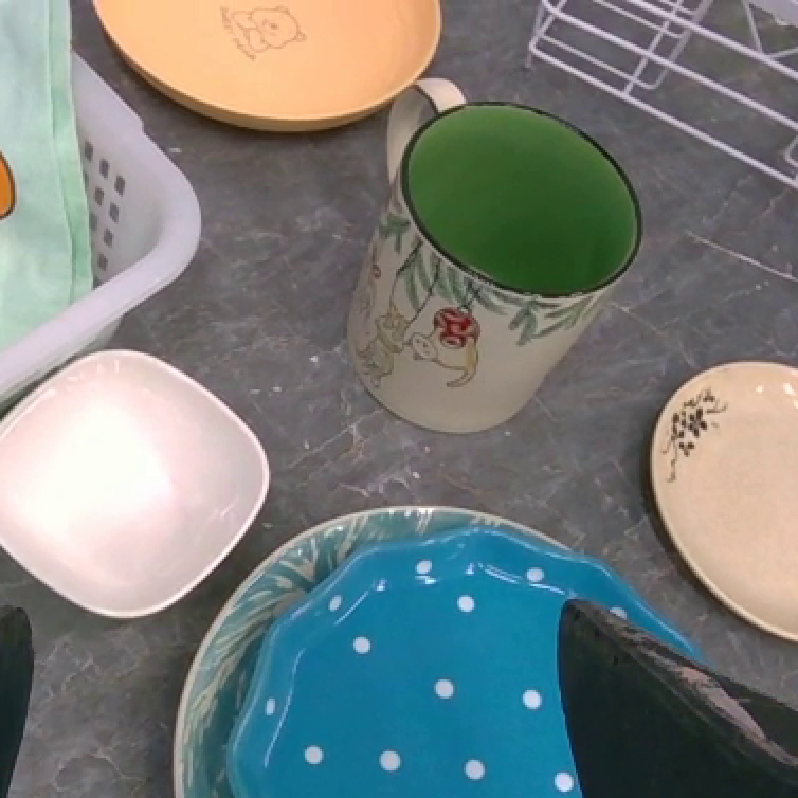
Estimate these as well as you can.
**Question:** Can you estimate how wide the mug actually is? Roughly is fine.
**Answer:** Approximately 9 cm.

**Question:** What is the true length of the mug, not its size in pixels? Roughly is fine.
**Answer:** 14 cm end to end.

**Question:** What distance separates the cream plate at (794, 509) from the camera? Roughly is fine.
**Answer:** 46 cm from the camera.

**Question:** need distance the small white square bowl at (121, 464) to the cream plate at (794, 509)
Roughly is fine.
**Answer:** My estimate is 33 cm.

